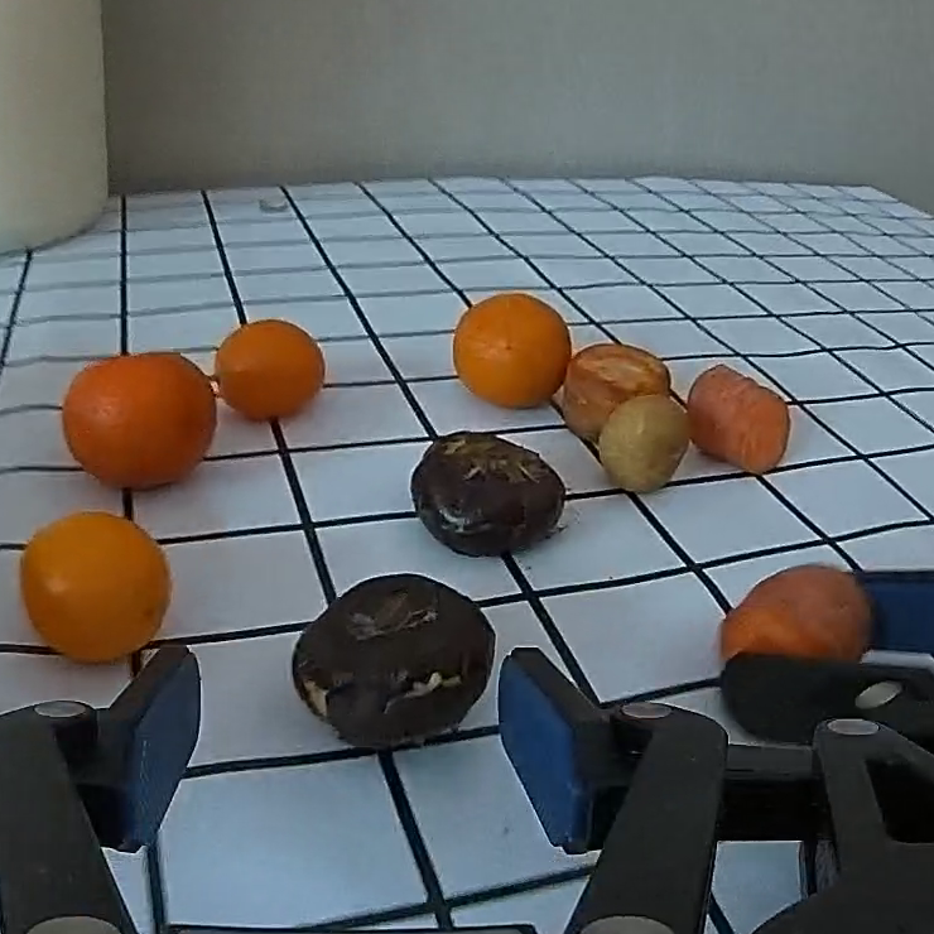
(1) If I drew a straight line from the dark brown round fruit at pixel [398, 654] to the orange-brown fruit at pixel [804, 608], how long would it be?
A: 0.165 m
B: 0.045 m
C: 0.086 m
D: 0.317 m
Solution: C
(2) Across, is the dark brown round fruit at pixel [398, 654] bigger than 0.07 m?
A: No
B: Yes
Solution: A
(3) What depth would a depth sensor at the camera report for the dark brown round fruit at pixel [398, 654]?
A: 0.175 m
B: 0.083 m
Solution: A
